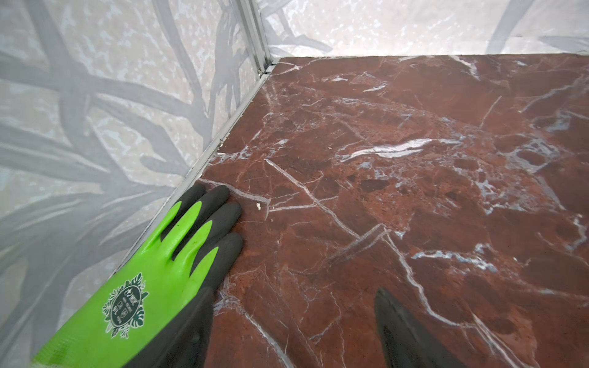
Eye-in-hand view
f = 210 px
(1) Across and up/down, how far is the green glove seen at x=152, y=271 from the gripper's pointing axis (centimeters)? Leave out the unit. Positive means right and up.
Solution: (-12.4, -6.0)
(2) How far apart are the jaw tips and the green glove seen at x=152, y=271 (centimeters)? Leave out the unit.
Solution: 15.4
